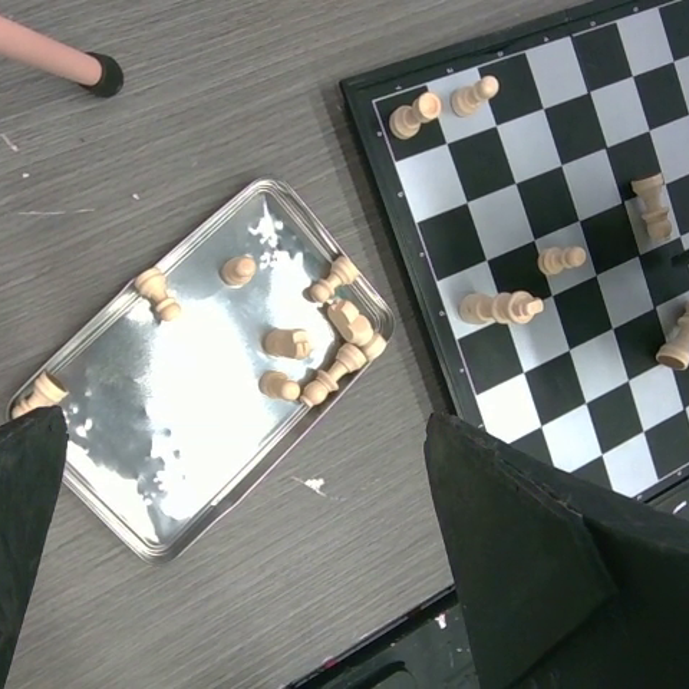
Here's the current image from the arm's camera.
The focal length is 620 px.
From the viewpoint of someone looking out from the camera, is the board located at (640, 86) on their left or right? Right
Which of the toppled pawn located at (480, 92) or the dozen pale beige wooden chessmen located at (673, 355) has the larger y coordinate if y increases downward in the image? The dozen pale beige wooden chessmen
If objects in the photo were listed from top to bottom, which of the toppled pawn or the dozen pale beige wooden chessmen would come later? The dozen pale beige wooden chessmen
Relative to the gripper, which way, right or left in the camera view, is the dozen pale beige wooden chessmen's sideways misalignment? Right
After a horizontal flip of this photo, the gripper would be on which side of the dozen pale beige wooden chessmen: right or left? Right
